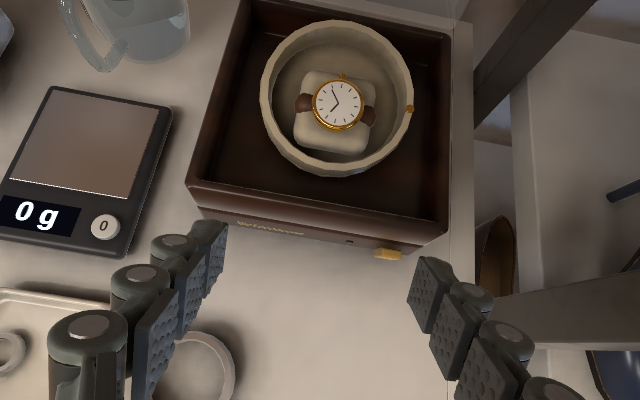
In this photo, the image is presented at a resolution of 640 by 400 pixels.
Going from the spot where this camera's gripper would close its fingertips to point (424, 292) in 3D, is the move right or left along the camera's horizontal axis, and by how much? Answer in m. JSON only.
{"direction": "right", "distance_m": 0.040}

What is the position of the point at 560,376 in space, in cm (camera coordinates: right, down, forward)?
(16.6, 12.2, 26.0)

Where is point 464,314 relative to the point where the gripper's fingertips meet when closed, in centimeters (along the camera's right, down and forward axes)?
(4.5, 0.5, -2.8)

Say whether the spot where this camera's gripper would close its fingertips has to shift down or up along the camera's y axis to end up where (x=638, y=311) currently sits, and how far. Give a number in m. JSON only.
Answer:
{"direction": "down", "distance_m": 0.019}

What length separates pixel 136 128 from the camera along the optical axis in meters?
0.30

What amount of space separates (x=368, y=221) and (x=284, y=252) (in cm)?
8.9

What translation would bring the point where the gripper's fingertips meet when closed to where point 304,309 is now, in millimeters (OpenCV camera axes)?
(-12, 52, 138)

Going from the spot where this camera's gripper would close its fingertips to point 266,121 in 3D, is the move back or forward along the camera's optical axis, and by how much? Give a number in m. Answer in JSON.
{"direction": "forward", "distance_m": 0.097}

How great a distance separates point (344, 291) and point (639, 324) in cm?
17.7

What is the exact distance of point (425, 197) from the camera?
274 millimetres

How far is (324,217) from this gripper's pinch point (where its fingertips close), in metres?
0.10

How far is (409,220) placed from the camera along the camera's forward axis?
0.24 metres

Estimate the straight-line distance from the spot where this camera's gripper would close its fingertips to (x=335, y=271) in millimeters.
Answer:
154

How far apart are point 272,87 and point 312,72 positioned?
1.29 inches

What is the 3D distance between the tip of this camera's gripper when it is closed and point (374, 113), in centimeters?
13.5

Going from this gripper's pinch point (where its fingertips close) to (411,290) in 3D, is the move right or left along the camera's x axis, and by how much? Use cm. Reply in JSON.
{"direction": "right", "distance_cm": 3.8}

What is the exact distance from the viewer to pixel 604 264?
295mm

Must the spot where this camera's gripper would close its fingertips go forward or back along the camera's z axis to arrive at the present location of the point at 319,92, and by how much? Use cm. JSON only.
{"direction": "forward", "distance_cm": 8.5}

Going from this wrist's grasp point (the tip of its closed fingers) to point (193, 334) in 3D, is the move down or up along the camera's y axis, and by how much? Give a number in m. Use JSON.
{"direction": "down", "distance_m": 0.059}

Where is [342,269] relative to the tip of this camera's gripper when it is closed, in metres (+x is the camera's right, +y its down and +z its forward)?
(0.017, 0.024, 0.152)
